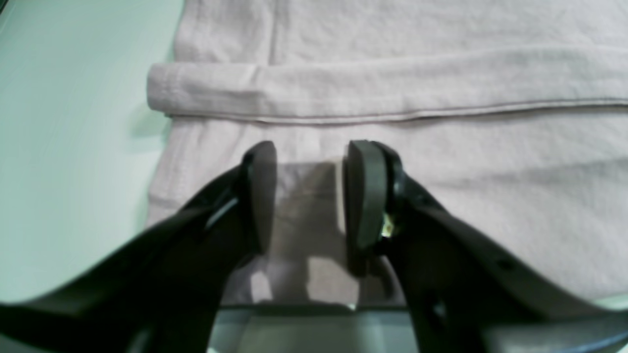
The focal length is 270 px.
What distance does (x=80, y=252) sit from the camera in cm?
14.4

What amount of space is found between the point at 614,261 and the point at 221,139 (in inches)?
7.63

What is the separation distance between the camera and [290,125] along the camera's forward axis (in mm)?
148

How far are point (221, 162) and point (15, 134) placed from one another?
0.496ft

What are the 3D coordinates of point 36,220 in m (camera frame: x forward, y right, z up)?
(0.151, -0.164, -0.024)

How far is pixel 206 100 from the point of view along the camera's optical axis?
14.7 cm

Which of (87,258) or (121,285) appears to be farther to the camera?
(87,258)

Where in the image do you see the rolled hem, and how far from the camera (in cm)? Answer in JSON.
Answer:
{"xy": [343, 93], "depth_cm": 14.6}

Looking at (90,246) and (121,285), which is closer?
(121,285)

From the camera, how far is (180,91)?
0.146 metres

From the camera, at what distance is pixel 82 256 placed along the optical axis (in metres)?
0.143

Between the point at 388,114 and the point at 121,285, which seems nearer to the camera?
the point at 121,285

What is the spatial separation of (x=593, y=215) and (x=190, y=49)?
0.235 m

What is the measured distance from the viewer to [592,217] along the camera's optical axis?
0.393 feet

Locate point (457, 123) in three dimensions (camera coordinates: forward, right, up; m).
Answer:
(0.142, 0.074, 0.030)

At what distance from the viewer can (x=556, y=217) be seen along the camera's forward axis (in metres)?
0.124

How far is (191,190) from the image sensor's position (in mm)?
134

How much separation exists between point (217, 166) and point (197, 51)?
8.2 cm
